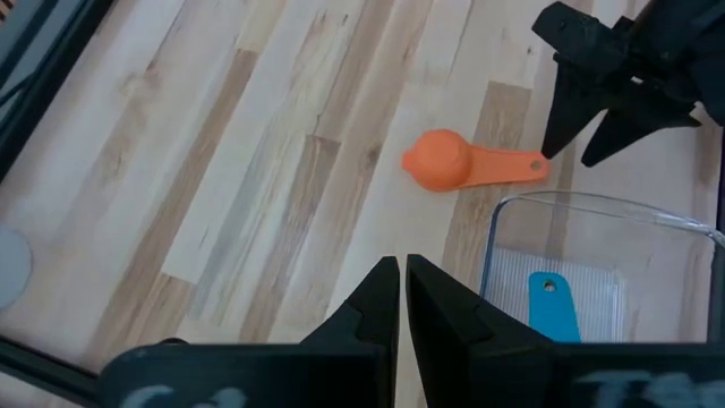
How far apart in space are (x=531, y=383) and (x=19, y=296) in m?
0.506

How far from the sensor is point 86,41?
459 mm

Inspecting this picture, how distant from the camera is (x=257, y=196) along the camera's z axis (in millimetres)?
383

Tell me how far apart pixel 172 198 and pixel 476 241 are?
1.042 feet

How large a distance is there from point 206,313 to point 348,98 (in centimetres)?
26.7

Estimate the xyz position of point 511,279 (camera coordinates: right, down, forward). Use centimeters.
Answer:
(13.4, 6.6, 33.8)

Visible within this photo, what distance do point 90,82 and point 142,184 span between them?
0.536 ft

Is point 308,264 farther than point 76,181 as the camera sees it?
No

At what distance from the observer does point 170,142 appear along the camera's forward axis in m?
0.410

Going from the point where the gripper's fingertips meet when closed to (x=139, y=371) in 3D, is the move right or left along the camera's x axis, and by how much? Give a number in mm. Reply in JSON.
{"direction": "left", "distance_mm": 32}

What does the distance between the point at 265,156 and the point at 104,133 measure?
0.653ft

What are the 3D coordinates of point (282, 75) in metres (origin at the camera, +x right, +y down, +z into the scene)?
(-0.096, -0.153, 0.423)

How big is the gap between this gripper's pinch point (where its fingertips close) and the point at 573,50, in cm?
19.4

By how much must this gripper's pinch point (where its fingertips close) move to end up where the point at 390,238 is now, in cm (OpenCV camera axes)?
(1.3, 1.1, 24.9)

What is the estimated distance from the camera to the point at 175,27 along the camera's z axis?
45.6 cm

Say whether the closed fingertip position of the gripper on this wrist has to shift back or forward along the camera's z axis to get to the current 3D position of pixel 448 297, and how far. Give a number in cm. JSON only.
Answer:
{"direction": "back", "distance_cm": 3.3}

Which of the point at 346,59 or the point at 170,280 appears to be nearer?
the point at 170,280

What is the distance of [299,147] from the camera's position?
1.295ft

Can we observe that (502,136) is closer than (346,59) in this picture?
Yes

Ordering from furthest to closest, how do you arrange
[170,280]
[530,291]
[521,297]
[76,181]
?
[76,181] > [170,280] > [521,297] > [530,291]

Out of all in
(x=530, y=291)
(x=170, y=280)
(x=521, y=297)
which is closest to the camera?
(x=530, y=291)

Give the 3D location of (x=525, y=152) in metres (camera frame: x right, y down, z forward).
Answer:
(0.159, -0.056, 0.365)

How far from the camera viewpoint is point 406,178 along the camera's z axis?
37.5cm

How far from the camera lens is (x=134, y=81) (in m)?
0.438

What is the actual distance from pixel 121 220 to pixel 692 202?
573mm

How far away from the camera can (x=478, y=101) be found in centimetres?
39.3

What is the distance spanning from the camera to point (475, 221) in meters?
0.357
